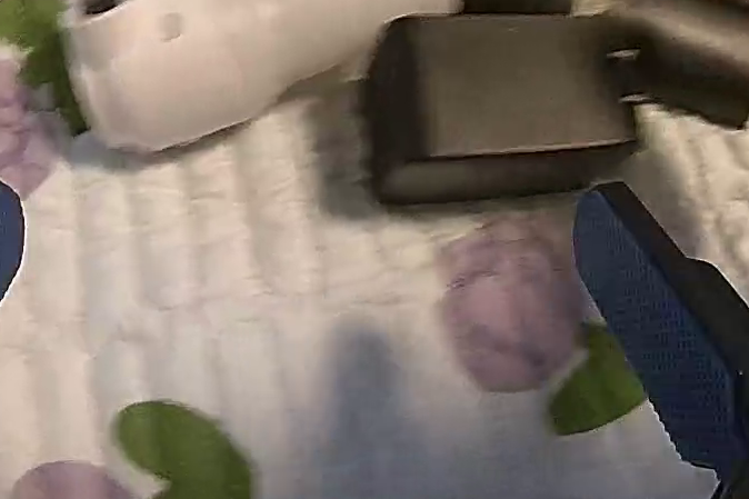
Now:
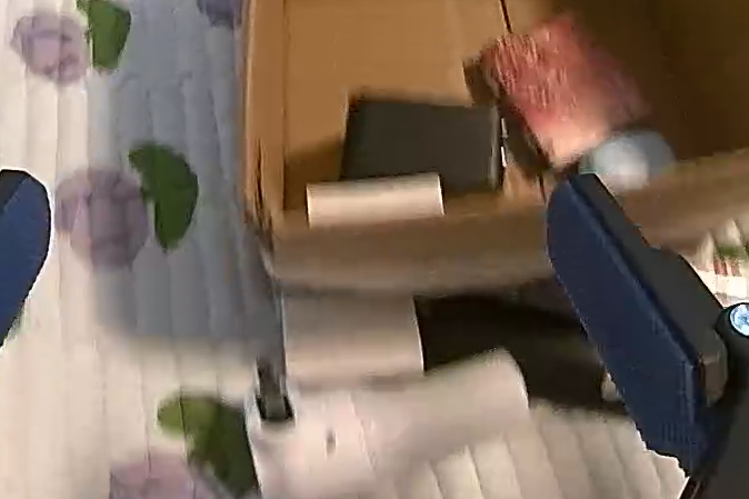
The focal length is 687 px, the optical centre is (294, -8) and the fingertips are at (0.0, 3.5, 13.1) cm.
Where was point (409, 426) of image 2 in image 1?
[284, 6]
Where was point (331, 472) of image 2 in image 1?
[174, 70]
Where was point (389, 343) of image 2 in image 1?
out of view
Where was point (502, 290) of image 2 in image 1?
out of view
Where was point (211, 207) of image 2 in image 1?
out of view
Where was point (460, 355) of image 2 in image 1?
out of view
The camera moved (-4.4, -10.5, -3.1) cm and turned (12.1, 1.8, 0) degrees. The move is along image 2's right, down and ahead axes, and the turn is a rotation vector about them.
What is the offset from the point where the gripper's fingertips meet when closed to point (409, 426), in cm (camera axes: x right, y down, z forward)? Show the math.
Match in image 1: (284, 6)
Lens distortion: too large to triangulate
Depth ≈ 18.9 cm
Right of the camera ≈ 3.7 cm
Down from the camera ≈ 14.1 cm
From the fingertips = (right, down, depth) − fingertips = (3.7, 14.1, 18.9) − (0.0, 3.5, 13.1) = (3.7, 10.6, 5.8) cm
Between the fingers? no
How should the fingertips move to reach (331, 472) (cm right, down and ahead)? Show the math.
Match in image 1: (174, 70)
Lens distortion: too large to triangulate
Depth ≈ 17.6 cm
Right of the camera ≈ 1.2 cm
Down from the camera ≈ 15.0 cm
From the fingertips = (right, down, depth) − fingertips = (1.2, 15.0, 17.6) − (0.0, 3.5, 13.1) = (1.2, 11.5, 4.5) cm
Between the fingers? no
